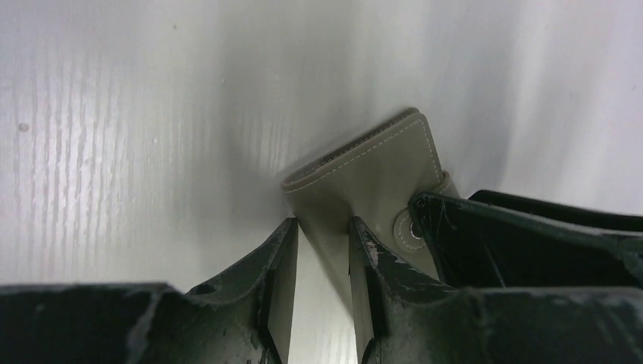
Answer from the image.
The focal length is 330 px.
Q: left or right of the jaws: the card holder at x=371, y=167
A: It's right for the card holder at x=371, y=167.
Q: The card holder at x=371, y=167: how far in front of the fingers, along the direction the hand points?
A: Estimated 2 cm.
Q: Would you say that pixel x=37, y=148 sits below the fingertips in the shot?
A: No.
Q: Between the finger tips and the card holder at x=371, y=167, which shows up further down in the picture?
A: The finger tips are further down in the picture.
